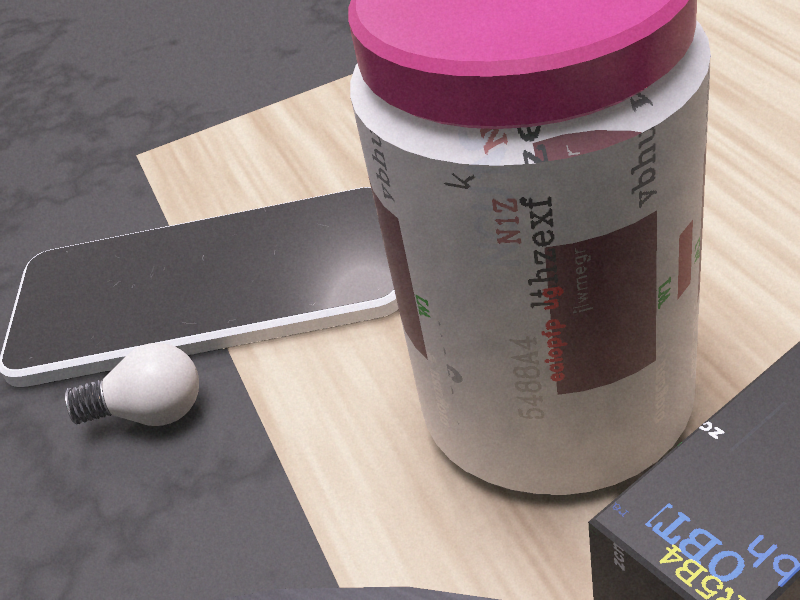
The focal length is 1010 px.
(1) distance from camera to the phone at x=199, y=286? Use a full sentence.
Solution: Measured from the camera, the phone at x=199, y=286 is 354 mm away.
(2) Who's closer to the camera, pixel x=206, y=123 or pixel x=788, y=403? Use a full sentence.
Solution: Between pixel x=206, y=123 and pixel x=788, y=403, the one more in the foreground is pixel x=788, y=403.
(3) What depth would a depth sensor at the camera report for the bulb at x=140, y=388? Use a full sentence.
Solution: The depth of the bulb at x=140, y=388 is 301 mm.
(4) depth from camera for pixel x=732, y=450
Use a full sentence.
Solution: The estimated depth of pixel x=732, y=450 from the camera is 167 mm.
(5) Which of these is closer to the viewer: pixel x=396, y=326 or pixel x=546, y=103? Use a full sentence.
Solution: Between pixel x=396, y=326 and pixel x=546, y=103, the lens is nearest to pixel x=546, y=103.
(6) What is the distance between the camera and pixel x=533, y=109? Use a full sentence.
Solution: The estimated depth of pixel x=533, y=109 from the camera is 191 mm.
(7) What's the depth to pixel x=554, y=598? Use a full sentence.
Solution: From where the picture was taken, pixel x=554, y=598 is about 252 mm away.
